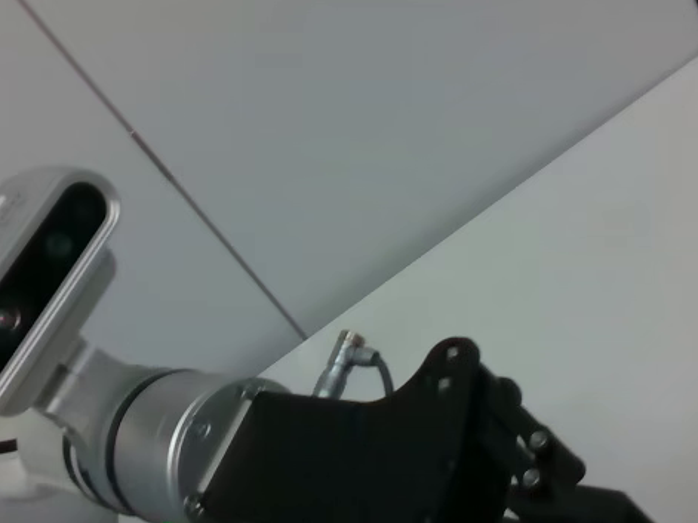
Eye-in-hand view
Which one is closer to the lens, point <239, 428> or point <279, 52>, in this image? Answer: point <239, 428>
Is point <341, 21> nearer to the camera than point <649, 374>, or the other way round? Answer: point <649, 374>
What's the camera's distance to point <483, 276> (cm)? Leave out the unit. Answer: 65.2
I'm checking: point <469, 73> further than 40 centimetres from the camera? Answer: yes
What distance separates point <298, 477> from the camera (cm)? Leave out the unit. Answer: 24.1
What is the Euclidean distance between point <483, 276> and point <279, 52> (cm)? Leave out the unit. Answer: 21.7
